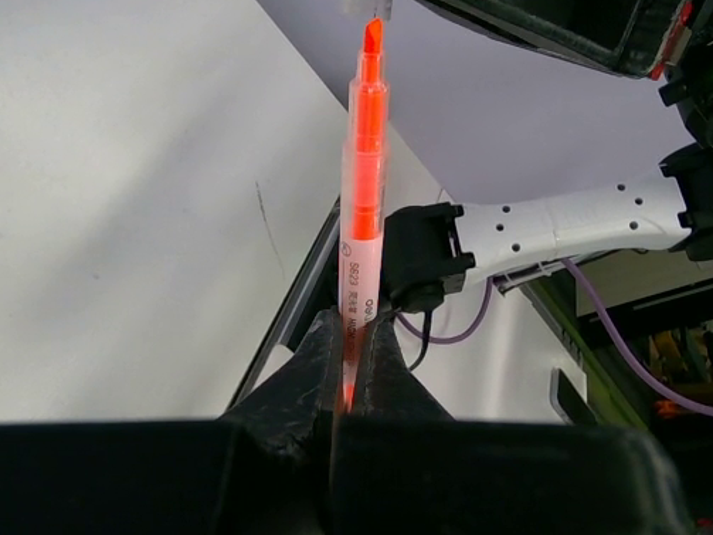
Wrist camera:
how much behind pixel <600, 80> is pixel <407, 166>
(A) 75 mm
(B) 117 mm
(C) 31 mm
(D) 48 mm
B

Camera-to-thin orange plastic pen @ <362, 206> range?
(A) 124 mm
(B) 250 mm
A

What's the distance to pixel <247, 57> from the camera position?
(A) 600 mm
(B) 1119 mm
A

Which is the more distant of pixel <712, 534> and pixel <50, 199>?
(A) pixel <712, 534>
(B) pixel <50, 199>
A

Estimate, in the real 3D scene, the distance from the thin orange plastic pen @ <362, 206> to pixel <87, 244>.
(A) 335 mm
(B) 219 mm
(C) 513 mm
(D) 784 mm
A

